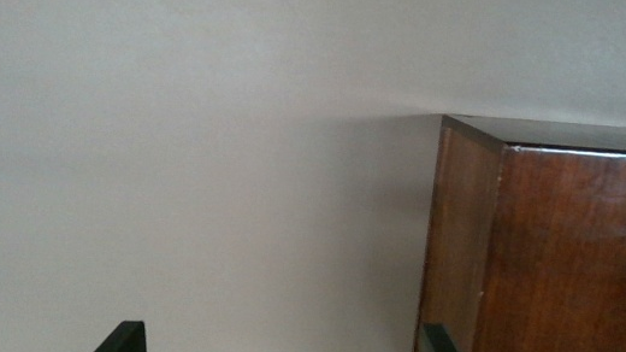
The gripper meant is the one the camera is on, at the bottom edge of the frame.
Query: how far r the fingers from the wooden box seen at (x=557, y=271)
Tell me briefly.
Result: 257 millimeters in a straight line.
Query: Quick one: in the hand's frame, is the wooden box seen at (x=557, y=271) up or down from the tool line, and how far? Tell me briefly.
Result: Shift 26 millimeters down.
